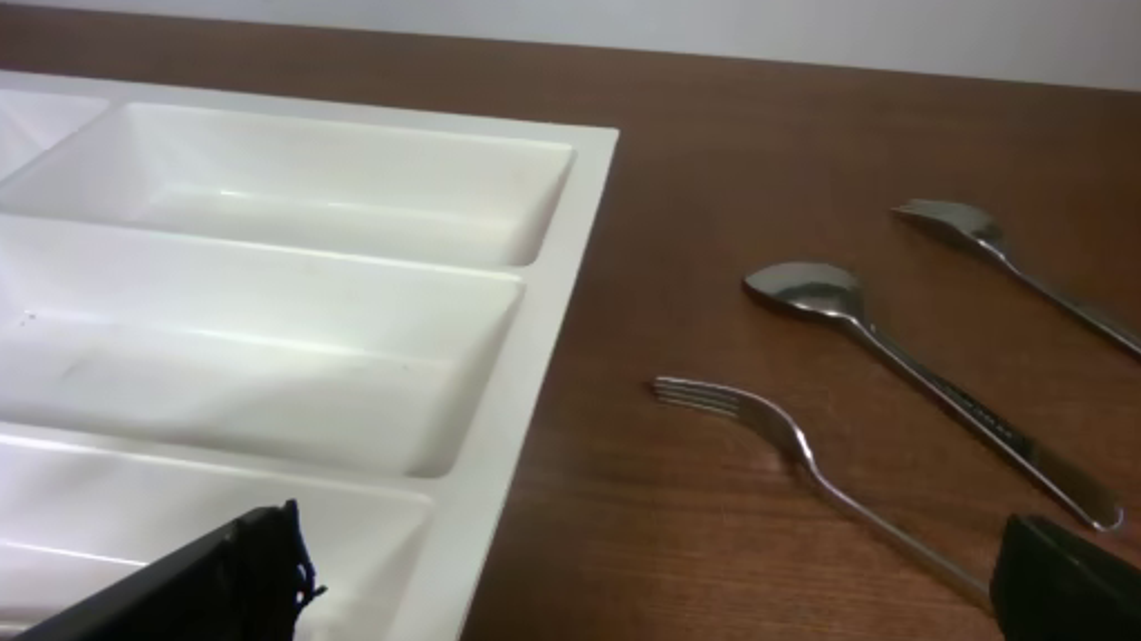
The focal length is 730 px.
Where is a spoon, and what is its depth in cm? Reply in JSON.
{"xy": [807, 286], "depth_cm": 35.5}
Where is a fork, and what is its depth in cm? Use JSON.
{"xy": [959, 224], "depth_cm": 39.9}
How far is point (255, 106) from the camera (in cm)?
37.7
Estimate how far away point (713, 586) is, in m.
0.247
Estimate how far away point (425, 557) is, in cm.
19.9
